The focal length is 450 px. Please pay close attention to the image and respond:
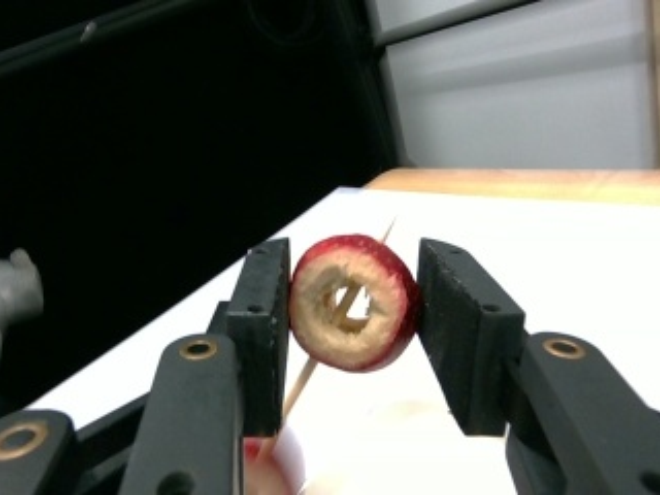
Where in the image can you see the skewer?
[298, 388]

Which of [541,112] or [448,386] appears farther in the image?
[541,112]

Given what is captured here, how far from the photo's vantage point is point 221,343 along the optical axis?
0.07 meters

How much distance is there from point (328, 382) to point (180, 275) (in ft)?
3.63

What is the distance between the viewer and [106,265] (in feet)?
3.93

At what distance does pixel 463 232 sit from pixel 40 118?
107.5cm

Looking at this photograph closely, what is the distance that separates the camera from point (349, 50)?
144.2 centimetres

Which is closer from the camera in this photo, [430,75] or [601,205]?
[601,205]

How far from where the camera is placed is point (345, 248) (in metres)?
0.09

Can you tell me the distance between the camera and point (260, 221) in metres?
1.47

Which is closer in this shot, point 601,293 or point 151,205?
point 601,293

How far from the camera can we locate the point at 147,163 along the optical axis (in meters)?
1.23

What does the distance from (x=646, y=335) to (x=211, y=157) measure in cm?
124.8

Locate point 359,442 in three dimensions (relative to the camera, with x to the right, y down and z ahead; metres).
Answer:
(0.017, 0.110, 0.253)

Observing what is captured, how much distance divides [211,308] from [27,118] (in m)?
0.89

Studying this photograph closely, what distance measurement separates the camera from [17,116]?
102.0 centimetres

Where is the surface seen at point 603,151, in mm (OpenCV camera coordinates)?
(838, -295, 1393)

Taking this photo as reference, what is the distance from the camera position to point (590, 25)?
1241 mm
